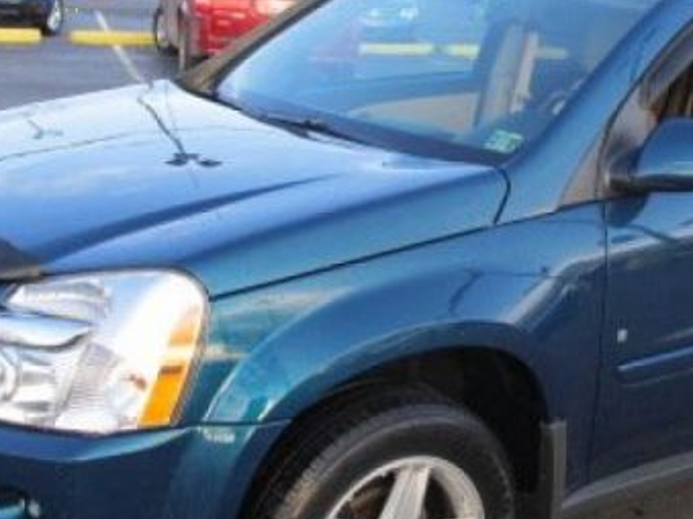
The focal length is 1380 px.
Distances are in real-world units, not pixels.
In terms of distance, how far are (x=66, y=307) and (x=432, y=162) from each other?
1.02 meters

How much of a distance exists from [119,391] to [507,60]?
1.66 metres

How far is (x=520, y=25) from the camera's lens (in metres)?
4.03

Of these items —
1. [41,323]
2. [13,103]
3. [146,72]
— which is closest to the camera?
[41,323]

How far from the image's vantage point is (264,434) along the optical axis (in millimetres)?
2934

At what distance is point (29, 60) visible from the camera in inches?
642

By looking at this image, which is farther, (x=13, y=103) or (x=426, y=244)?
(x=13, y=103)

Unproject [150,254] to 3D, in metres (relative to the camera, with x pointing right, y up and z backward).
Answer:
(-0.41, 0.01, -2.94)

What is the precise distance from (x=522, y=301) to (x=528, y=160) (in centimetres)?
37

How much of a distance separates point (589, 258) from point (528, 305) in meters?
0.23

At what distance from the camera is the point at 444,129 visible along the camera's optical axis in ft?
12.3

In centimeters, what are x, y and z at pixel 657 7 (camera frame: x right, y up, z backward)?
(86, 70, -372)

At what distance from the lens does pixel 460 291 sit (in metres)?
3.15

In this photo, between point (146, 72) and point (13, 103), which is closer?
point (13, 103)

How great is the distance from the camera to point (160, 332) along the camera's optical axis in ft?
9.38

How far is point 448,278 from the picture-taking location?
314cm

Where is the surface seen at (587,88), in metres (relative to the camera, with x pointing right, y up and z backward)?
(0.63, 0.45, -3.55)

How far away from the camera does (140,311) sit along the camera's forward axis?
2.87m

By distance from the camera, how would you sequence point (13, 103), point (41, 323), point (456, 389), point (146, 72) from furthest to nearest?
point (146, 72) → point (13, 103) → point (456, 389) → point (41, 323)

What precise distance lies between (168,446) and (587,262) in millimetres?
1142

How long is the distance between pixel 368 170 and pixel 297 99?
85cm

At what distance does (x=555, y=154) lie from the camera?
11.2 ft
